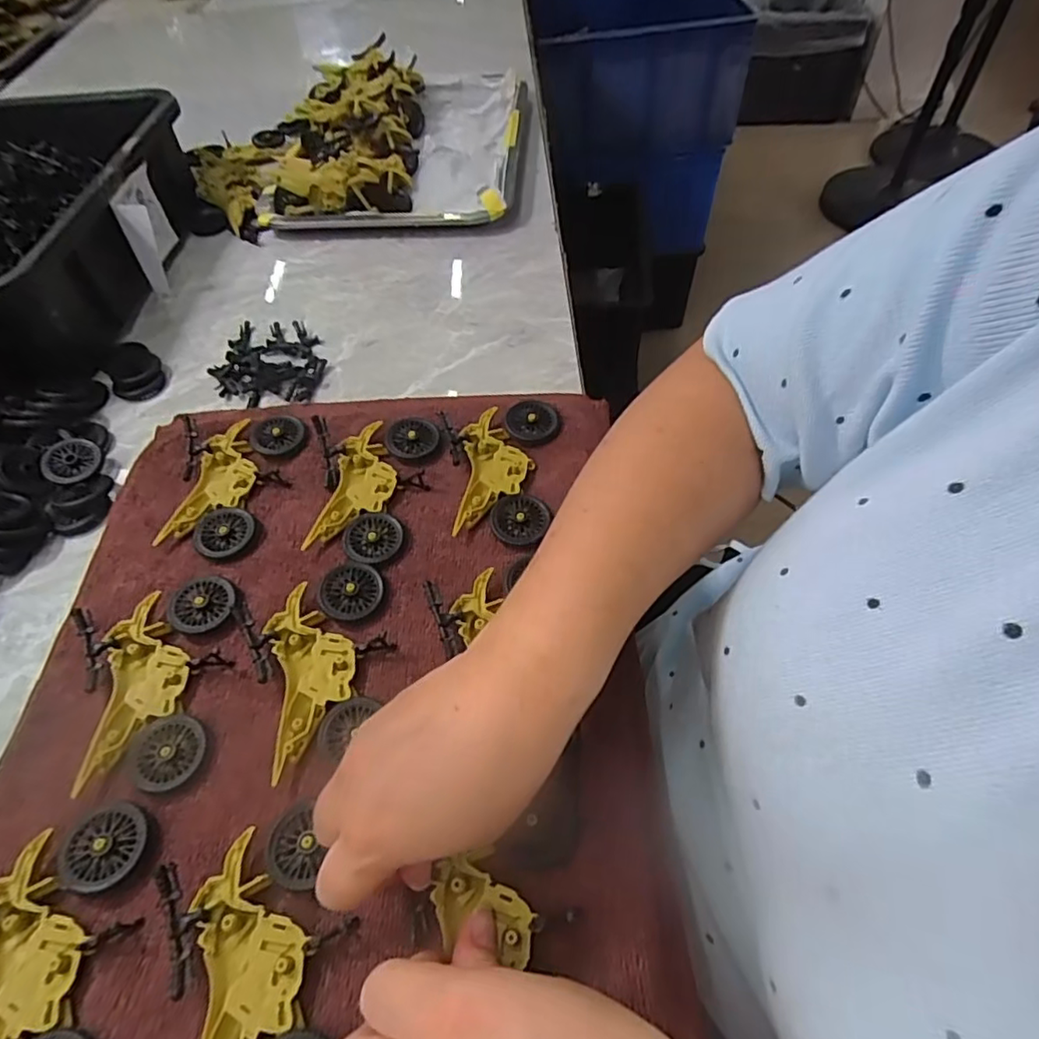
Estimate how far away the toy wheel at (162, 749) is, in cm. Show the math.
Edge pixels: (168, 716), (168, 793)
True span ≈ 3.9 cm
Apparent span = 793 - 716 = 77 px
Focal length ≈ 610 px
Depth = focal length × true span / apparent span = 610 × 3.9 / 77 = 30.9 cm
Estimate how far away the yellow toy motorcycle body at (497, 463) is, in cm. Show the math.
Edge pixels: (452, 527), (534, 465)
True span ≈ 6.9 cm
Apparent span = √((534 - 452)² + (527 - 465)²) = 103 px
Depth = focal length × true span / apparent span = 610 × 6.9 / 103 = 40.9 cm
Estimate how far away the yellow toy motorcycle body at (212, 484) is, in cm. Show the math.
Edge pixels: (246, 418), (183, 538)
True span ≈ 9.2 cm
Apparent span = √((246 - 183)² + (538 - 418)²) = 136 px
Depth = focal length × true span / apparent span = 610 × 9.2 / 136 = 41.3 cm
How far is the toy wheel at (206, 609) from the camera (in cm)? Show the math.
Edge pixels: (168, 606), (236, 606)
True span ≈ 4.0 cm
Apparent span = 236 - 168 = 68 px
Depth = focal length × true span / apparent span = 610 × 4.0 / 68 = 35.9 cm
